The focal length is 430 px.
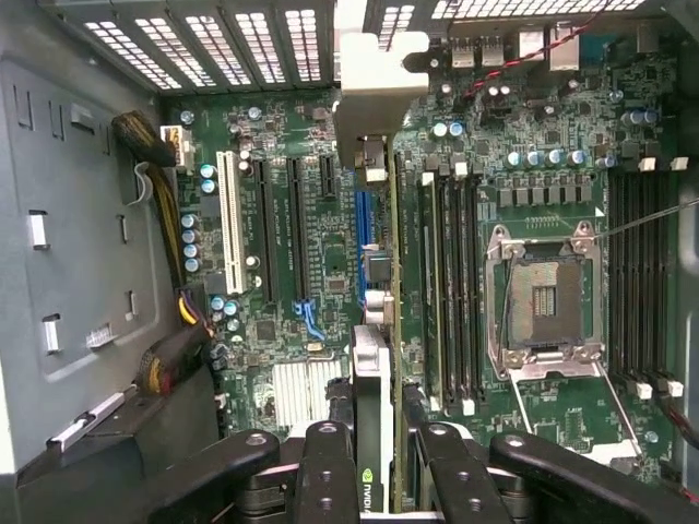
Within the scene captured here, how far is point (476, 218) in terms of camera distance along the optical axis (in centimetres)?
27.2

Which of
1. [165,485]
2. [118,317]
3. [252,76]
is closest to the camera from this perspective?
[165,485]

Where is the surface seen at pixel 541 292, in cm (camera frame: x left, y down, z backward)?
(-12.6, 1.6, -28.0)

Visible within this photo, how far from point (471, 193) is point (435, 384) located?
125 millimetres

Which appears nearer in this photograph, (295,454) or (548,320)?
(295,454)

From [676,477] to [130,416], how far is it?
34.4cm

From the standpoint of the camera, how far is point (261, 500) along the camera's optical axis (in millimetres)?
93

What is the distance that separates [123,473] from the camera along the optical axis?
6.29 inches

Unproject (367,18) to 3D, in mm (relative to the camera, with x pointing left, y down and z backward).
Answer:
(-8, -106, -181)

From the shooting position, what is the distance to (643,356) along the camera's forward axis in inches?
11.05

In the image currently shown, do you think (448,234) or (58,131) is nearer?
(58,131)

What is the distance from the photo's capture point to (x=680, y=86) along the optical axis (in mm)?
270

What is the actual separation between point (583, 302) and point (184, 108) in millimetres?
285

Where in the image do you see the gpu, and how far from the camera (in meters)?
[374,371], 0.133 meters

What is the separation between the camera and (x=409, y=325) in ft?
0.918

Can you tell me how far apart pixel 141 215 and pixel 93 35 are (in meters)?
0.089

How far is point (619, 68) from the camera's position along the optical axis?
0.269 m

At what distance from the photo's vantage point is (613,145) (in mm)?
274
